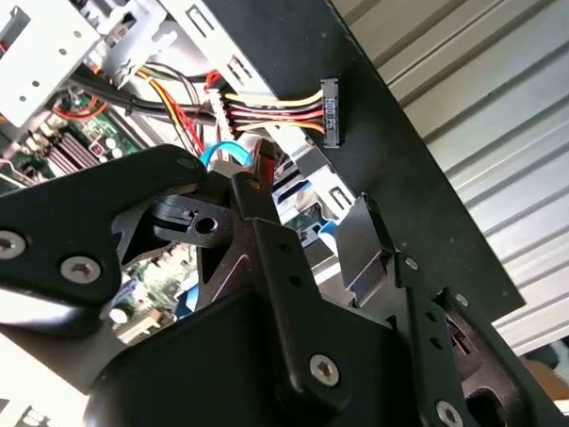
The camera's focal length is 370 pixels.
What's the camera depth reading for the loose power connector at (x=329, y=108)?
around 13.1 cm
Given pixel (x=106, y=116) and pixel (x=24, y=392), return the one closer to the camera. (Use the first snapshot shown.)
pixel (x=24, y=392)
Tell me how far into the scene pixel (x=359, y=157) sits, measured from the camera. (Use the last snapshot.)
around 15.3 cm
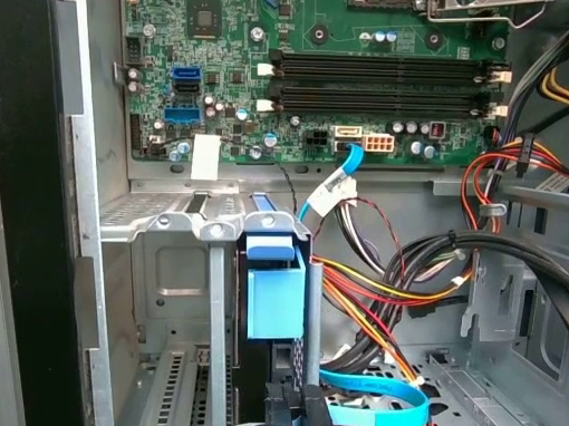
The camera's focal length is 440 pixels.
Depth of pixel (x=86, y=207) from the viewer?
around 13.6 cm
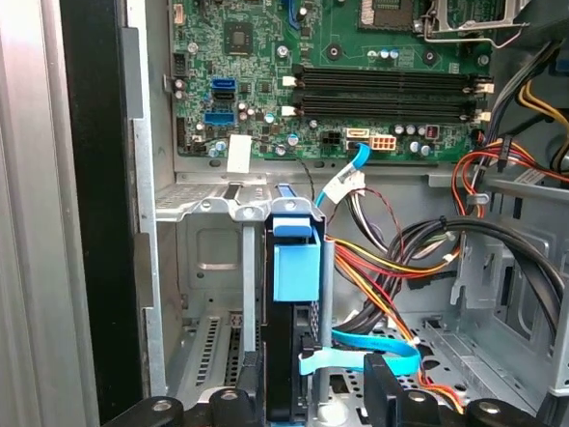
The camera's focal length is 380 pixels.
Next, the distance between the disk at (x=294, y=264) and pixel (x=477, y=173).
around 20.4 cm
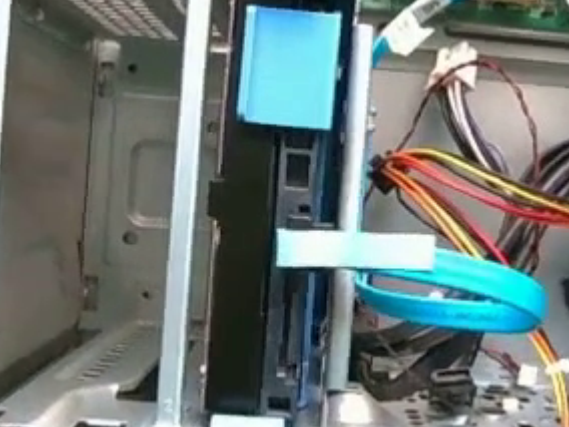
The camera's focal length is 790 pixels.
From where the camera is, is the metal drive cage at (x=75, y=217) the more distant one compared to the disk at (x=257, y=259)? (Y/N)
Y
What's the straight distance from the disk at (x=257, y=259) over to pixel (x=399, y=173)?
around 11.0 cm
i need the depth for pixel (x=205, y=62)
around 18.2 cm
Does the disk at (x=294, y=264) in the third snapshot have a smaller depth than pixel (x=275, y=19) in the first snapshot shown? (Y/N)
N
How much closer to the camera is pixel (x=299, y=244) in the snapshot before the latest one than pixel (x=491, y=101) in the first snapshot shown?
13.7 cm
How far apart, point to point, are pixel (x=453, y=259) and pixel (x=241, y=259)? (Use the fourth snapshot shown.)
around 4.9 cm
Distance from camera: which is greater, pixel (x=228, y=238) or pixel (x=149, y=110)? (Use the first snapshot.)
pixel (x=149, y=110)
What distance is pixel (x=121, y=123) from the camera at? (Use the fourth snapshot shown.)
around 33.5 cm
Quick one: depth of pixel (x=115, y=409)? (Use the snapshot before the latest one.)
around 15.9 cm
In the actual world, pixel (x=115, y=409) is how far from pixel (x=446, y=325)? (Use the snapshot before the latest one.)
around 28.9 cm
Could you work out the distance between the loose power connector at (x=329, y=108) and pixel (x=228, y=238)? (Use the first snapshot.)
around 5.8 cm
